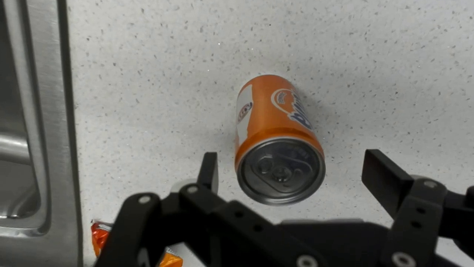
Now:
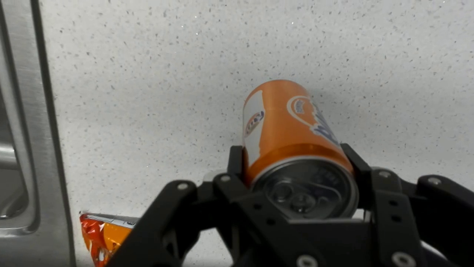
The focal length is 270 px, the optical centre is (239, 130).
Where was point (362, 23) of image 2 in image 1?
[421, 55]
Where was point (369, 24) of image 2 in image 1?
[429, 57]
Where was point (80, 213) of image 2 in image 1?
[92, 221]
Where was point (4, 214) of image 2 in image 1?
[15, 213]
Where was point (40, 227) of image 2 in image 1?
[50, 231]
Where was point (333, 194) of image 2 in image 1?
moved
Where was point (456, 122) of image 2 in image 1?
out of view
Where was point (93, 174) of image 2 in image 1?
[108, 185]
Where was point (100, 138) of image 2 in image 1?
[119, 151]
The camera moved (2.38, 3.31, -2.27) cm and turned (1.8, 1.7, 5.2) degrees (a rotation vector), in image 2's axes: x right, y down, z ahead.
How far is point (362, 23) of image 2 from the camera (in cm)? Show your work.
Same point in image 1: (421, 55)
Lens distortion: small
With the camera's turn undone = (421, 55) rotated by (-1.8, -1.7, -5.2) degrees = (401, 50)
Disparity in x = 401 - 362 = 39 px
Pixels from centre = 401 - 239 = 162 px
Depth = (focal length * move right - pixels from centre * move ahead) / disparity = (270 * 2.38 - 162 * (-2.27)) / 39 = (642.6 - (-367.74)) / 39 = 1010.34 / 39 = 25.9 cm
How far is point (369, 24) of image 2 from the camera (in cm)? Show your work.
Same point in image 1: (429, 57)
Lens distortion: small
With the camera's turn undone = (429, 57) rotated by (-1.8, -1.7, -5.2) degrees = (409, 51)
Disparity in x = 409 - 369 = 40 px
Pixels from centre = 409 - 239 = 170 px
Depth = (focal length * move right - pixels from centre * move ahead) / disparity = (270 * 2.38 - 170 * (-2.27)) / 40 = (642.6 - (-385.9)) / 40 = 1028.5 / 40 = 25.7 cm
